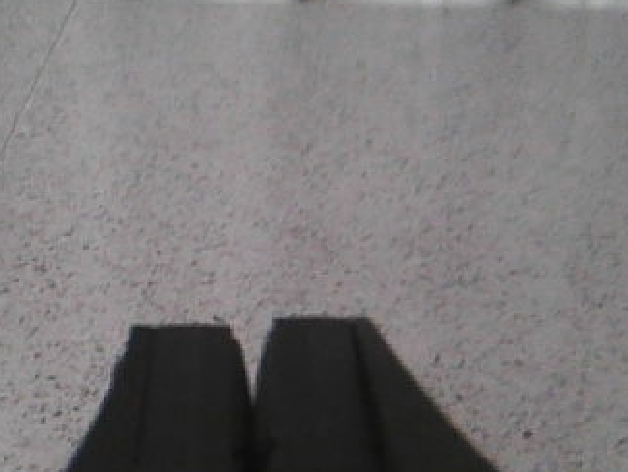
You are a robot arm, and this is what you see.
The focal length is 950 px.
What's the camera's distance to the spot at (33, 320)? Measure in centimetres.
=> 39.4cm from the camera.
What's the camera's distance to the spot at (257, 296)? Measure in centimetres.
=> 41.6cm from the camera.
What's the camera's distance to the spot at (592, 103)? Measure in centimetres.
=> 57.6cm from the camera.
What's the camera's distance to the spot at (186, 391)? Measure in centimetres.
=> 9.5cm from the camera.
